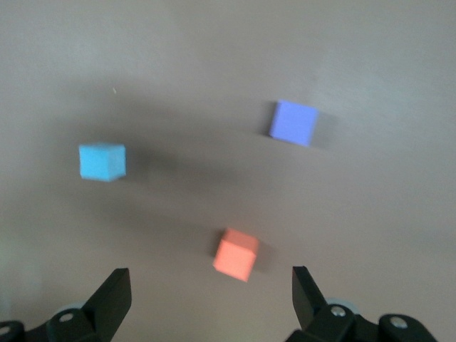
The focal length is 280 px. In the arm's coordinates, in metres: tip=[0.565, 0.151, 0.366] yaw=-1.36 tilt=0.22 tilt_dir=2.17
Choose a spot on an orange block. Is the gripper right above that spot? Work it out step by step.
Orange block: at (238, 247)
Where the gripper would land: (262, 165)
Offset right in the picture ≈ -0.038 m
Offset up in the picture ≈ -0.144 m
Picture right, in the arm's axes = (cos(yaw), sin(yaw)) = (cos(-1.36), sin(-1.36)) = (0.209, -0.978)
Picture up, in the arm's axes = (-sin(yaw), cos(yaw)) = (0.978, 0.209)
Move = offset right · picture right + offset up · picture up = -0.038 · (0.209, -0.978) + (-0.144) · (0.978, 0.209) = (-0.149, 0.007) m
Target = tip + move = (0.565, 0.151) + (-0.149, 0.007) = (0.416, 0.158) m
Length of the move = √((-0.149)² + 0.007²) = 0.149 m
Lined up (within 0.02 m)? 0.149 ≥ 0.02, so no
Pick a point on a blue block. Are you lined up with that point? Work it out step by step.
Blue block: at (102, 159)
Where the gripper would land: (262, 165)
Offset right in the picture ≈ -0.293 m
Offset up in the picture ≈ 0.014 m
Picture right, in the arm's axes = (cos(yaw), sin(yaw)) = (cos(-1.36), sin(-1.36)) = (0.209, -0.978)
Picture up, in the arm's axes = (-sin(yaw), cos(yaw)) = (0.978, 0.209)
Move = offset right · picture right + offset up · picture up = -0.293 · (0.209, -0.978) + 0.014 · (0.978, 0.209) = (-0.048, 0.289) m
Target = tip + move = (0.565, 0.151) + (-0.048, 0.289) = (0.517, 0.440) m
Length of the move = √((-0.048)² + 0.289²) = 0.293 m
Lined up (within 0.02 m)? 0.293 ≥ 0.02, so no
